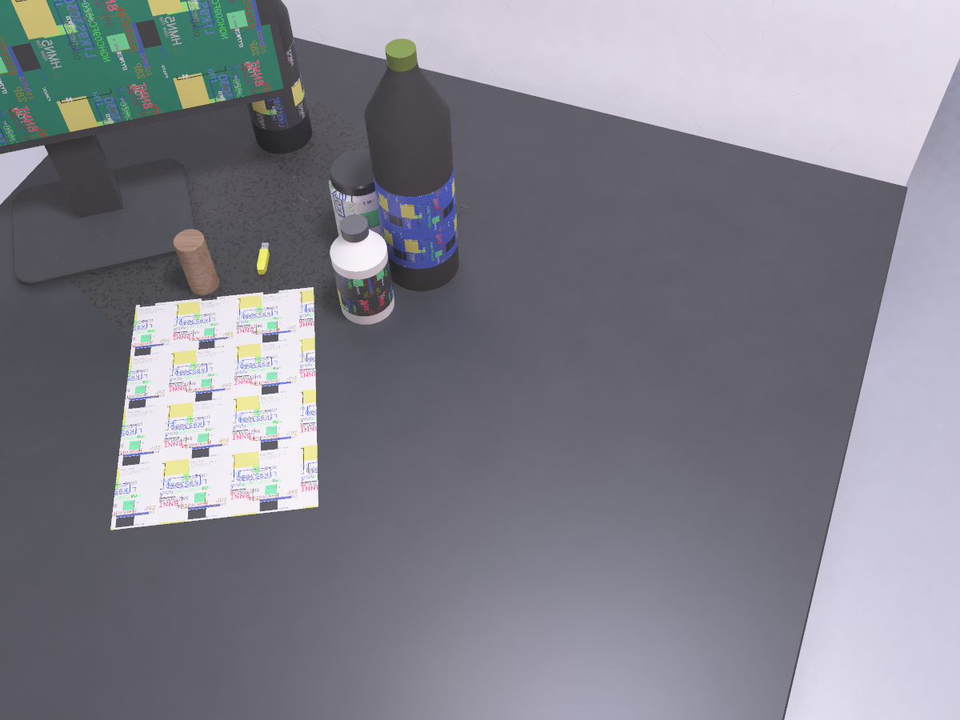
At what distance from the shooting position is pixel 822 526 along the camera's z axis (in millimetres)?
1017

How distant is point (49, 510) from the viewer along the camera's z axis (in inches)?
41.33

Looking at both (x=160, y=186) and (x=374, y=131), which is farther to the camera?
(x=160, y=186)

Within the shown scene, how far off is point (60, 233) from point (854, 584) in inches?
54.68

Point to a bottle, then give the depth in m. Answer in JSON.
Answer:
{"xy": [413, 172], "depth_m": 1.060}

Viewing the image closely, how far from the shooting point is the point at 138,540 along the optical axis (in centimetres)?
102.7

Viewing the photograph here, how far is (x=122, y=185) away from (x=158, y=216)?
0.264 ft

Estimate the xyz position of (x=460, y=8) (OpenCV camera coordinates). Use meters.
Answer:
(-0.029, -0.520, 1.511)

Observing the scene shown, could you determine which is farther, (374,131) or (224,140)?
(224,140)

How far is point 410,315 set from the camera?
119.1 centimetres

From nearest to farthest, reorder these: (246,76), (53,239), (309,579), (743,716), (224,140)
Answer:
(743,716), (309,579), (246,76), (53,239), (224,140)

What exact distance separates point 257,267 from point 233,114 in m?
0.304

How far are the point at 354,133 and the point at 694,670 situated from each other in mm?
826

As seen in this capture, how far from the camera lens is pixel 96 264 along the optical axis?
4.059ft

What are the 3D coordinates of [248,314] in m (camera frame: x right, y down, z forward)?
(-0.271, -0.054, 1.198)

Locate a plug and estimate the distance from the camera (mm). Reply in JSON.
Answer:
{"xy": [263, 258], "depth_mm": 1232}

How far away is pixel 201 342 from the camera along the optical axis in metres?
1.175

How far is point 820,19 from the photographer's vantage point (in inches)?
51.36

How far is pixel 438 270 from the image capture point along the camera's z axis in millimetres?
1190
